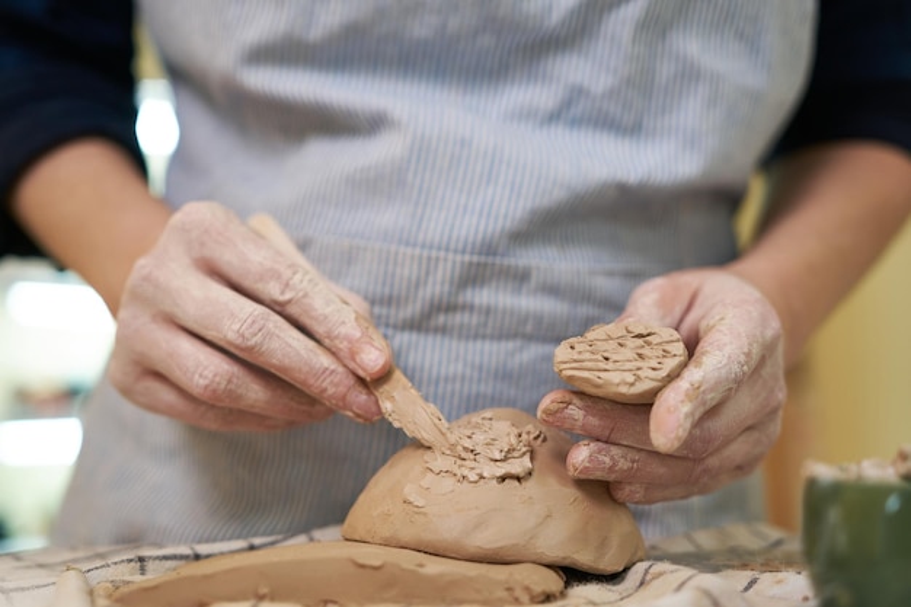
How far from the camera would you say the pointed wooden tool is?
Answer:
Roughly 65.2 centimetres.
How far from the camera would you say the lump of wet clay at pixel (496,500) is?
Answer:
Roughly 61.0 centimetres.
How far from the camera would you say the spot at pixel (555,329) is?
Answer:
Roughly 73.1 centimetres.
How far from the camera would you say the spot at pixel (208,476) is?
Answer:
Roughly 74.8 centimetres.
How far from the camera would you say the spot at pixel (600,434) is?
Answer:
Roughly 61.7 centimetres.
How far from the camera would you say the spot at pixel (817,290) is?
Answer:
Roughly 76.6 centimetres.
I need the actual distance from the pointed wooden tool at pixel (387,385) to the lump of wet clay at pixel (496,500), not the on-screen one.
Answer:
~8.0 centimetres
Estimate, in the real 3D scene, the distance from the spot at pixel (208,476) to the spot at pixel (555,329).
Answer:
Roughly 19.9 centimetres.
